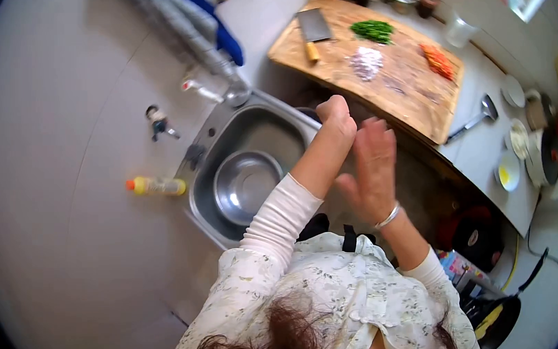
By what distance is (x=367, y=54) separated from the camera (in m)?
0.565

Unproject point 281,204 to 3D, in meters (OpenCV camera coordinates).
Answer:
(0.004, 0.044, 0.318)

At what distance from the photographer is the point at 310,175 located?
12.66 inches

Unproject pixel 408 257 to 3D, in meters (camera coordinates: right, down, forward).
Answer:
(0.219, 0.145, 0.296)

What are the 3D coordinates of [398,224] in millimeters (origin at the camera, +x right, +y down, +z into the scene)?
(190, 82, 295)

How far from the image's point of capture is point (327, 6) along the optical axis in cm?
65.0

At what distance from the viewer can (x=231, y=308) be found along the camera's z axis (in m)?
0.196

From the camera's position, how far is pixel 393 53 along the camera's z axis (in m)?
0.575

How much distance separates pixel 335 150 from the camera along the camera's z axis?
0.314 metres

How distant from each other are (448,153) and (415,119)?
17.1 centimetres

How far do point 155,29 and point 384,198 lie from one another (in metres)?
0.524

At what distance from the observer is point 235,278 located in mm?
239

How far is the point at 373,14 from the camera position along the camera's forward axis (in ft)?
2.008

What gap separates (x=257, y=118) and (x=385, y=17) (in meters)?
0.665

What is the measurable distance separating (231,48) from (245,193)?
496mm

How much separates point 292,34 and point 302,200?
25.63 inches

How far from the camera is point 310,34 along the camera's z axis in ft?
2.075

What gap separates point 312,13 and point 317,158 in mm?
695
